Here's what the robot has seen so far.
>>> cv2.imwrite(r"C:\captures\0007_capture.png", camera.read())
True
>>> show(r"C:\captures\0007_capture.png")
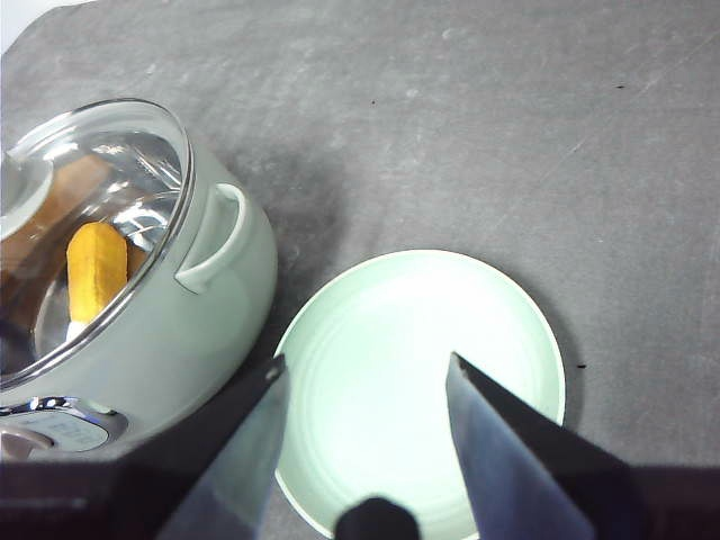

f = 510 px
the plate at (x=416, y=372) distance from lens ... 351 millimeters.
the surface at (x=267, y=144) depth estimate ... 535 millimeters.
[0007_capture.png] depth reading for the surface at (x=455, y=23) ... 533 millimeters.
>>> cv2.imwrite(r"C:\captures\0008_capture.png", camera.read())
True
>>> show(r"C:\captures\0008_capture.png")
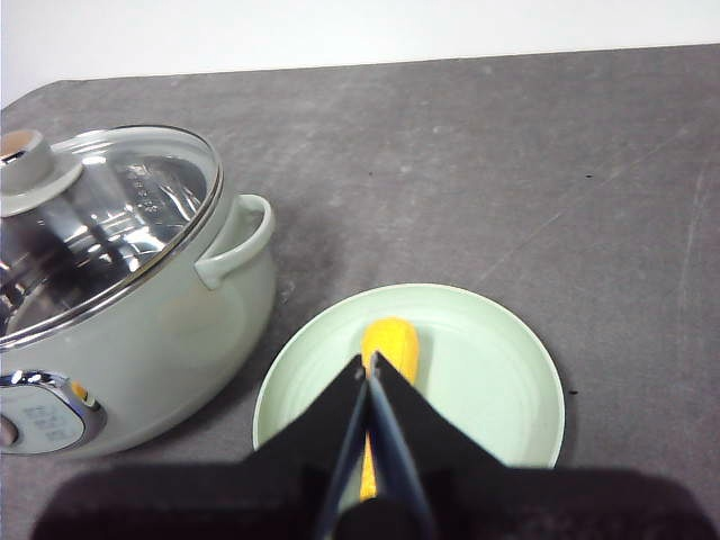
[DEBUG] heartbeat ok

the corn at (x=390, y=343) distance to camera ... 344 millimeters.
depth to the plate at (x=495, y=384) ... 344 millimeters.
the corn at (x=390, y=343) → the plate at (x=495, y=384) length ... 76 millimeters.
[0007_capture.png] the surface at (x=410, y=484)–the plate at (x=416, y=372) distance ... 71 millimeters.
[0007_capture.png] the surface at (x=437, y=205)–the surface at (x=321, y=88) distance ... 223 millimeters.
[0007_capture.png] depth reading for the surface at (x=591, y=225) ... 365 millimeters.
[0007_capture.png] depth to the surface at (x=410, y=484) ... 317 millimeters.
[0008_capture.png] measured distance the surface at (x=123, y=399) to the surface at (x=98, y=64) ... 869 millimeters.
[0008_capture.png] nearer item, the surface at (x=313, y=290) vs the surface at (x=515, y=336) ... The surface at (x=515, y=336).
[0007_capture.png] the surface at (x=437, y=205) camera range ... 422 millimeters.
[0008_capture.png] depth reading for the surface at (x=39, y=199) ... 319 millimeters.
